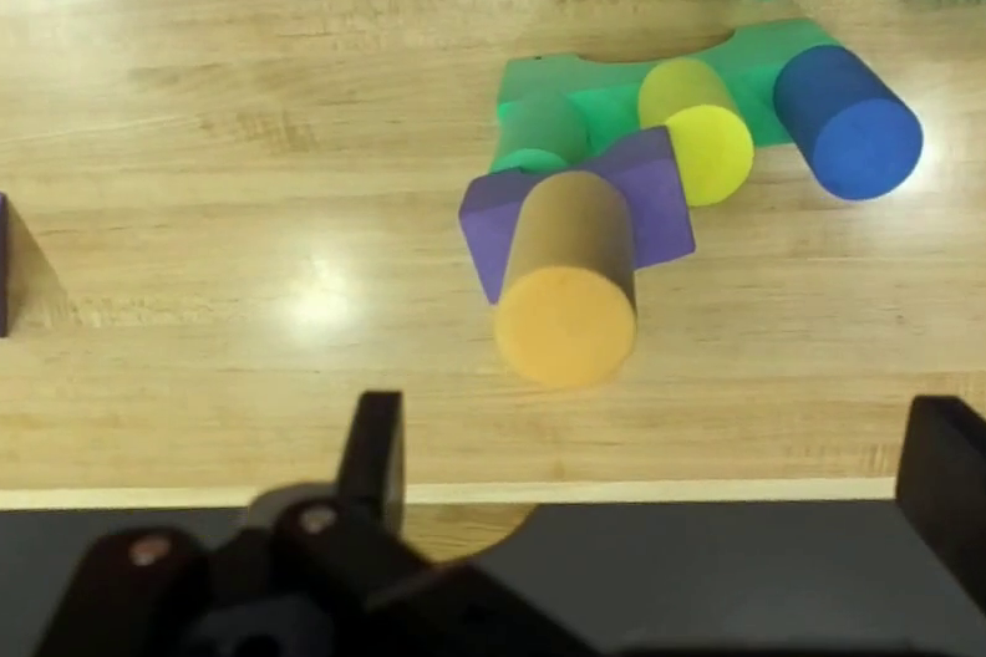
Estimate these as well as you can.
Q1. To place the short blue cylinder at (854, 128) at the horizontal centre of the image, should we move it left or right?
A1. left

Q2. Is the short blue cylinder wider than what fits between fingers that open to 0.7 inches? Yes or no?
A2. yes

